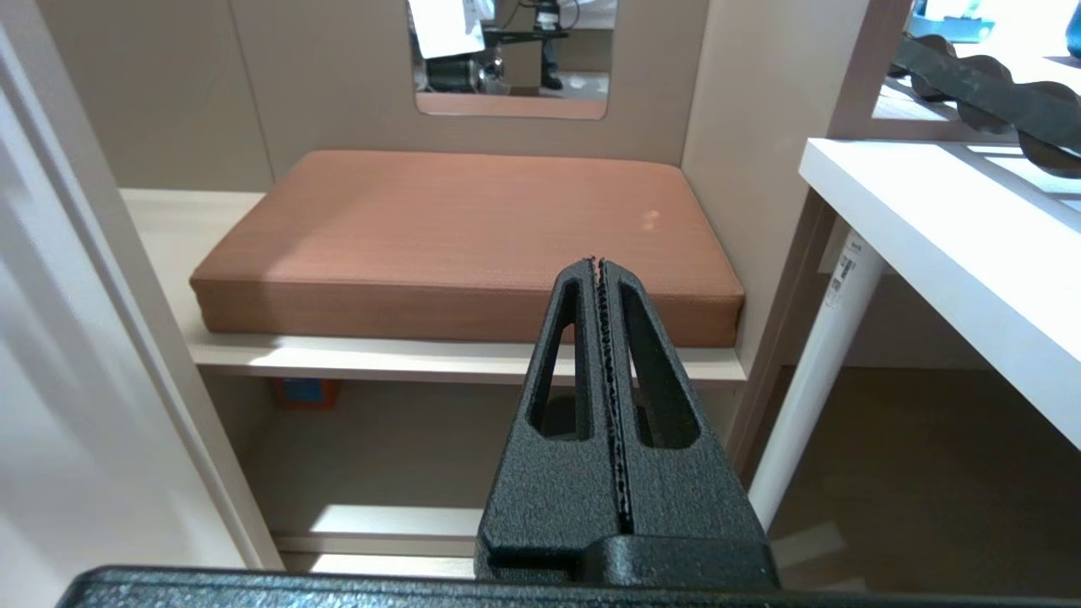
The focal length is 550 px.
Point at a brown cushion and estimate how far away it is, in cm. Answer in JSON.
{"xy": [473, 228], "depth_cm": 76.6}
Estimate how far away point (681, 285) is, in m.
0.676
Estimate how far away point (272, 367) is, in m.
0.669
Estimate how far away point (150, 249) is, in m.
0.875
